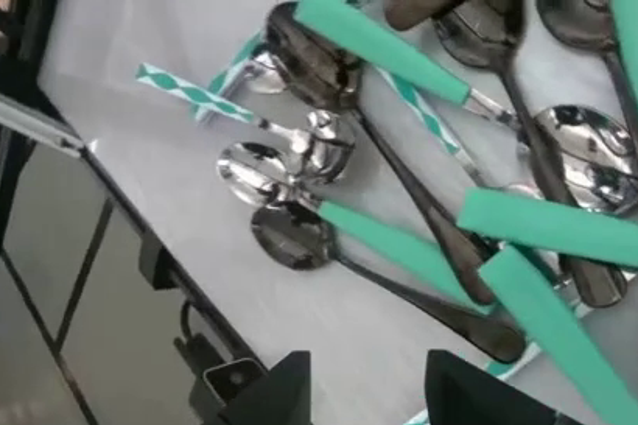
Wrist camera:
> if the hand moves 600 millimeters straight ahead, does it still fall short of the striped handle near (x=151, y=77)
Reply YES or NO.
NO
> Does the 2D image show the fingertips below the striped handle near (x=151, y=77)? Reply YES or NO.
YES.
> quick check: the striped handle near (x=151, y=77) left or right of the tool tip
For the striped handle near (x=151, y=77), it's left.
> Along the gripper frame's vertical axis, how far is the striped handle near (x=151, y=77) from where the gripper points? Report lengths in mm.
Go 68 millimeters up.
